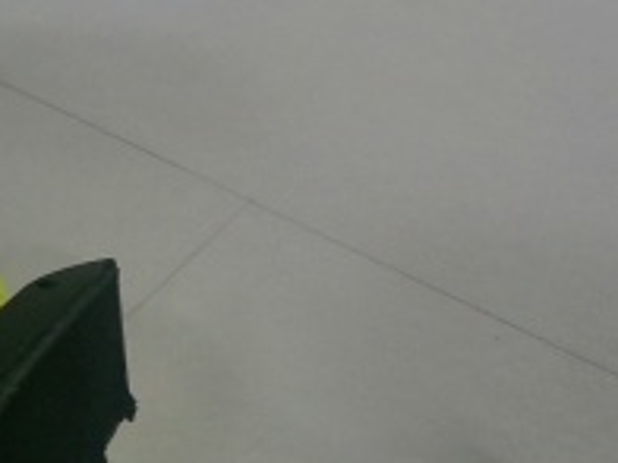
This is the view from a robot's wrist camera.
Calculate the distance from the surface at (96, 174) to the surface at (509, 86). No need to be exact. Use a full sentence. The vector from the surface at (96, 174) to the surface at (509, 86) has a length of 0.13 metres.
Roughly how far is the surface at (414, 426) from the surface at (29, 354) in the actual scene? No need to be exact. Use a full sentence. The direct distance between the surface at (414, 426) and the surface at (29, 354) works out to 0.09 metres.
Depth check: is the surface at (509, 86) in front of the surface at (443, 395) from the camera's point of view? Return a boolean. false
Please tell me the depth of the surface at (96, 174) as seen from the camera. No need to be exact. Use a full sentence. From where the picture was taken, the surface at (96, 174) is about 0.21 metres away.
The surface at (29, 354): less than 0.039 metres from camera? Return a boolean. false
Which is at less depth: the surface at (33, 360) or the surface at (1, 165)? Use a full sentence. Between the surface at (33, 360) and the surface at (1, 165), the one that comes first in depth is the surface at (33, 360).
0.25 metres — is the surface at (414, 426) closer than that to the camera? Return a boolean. true
